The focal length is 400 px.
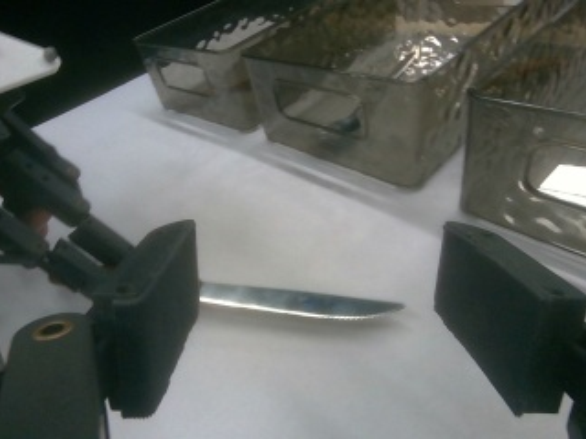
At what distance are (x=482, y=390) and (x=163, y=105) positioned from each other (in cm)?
40.6

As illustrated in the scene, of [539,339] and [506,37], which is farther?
[506,37]

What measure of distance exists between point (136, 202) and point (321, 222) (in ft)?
0.514

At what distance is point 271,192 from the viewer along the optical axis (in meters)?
0.294

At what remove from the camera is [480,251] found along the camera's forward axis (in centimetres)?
8.5

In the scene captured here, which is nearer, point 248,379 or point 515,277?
point 515,277

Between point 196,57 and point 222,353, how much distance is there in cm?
25.5

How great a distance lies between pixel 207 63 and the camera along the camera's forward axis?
335 millimetres

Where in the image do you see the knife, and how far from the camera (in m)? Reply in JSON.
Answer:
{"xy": [297, 302], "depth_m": 0.213}

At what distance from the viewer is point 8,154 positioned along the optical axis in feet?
0.671

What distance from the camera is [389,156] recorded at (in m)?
0.257

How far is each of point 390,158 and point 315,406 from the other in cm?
15.5

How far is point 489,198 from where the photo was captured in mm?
221

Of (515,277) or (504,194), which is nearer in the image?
(515,277)

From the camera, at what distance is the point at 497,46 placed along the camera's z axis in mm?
266

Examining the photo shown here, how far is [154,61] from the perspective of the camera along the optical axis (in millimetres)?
396

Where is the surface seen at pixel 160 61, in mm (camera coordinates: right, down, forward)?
(-132, -157, 389)

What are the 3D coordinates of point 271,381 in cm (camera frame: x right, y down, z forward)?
(-1.0, 7.7, 18.7)
